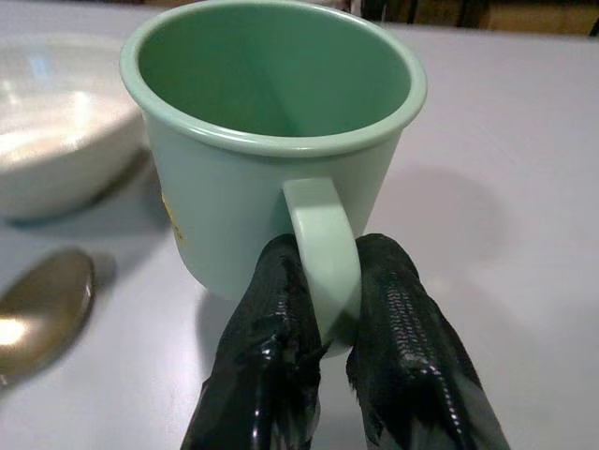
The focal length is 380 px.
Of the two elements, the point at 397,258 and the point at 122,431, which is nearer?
the point at 397,258

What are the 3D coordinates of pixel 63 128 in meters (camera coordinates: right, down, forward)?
(-0.157, -0.060, 0.250)

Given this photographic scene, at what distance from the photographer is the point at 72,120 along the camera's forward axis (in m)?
0.25

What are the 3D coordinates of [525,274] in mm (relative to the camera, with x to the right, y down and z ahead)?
(121, 29, 202)

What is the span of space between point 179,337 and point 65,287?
0.211ft

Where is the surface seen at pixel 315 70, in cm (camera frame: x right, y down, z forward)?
(0.6, -5.8, 14.8)

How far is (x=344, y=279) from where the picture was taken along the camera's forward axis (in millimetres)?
72

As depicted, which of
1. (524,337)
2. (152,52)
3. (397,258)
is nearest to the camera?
(397,258)

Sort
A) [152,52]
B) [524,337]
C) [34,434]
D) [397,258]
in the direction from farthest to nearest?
[524,337] → [34,434] → [152,52] → [397,258]

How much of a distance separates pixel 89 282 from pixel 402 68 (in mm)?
170

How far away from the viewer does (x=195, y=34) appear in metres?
0.13

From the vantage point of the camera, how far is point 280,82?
156mm

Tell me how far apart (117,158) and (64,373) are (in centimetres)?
11.3

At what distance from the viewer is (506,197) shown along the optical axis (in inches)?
9.74

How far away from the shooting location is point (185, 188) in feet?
0.33

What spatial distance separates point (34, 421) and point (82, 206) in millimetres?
118

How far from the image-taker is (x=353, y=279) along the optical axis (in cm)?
7.2

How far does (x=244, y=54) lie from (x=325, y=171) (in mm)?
81

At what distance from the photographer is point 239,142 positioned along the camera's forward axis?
7.9 centimetres

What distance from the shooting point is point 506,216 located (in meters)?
0.23

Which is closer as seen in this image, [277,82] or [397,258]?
[397,258]

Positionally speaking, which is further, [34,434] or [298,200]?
[34,434]

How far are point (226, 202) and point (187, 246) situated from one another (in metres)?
0.04
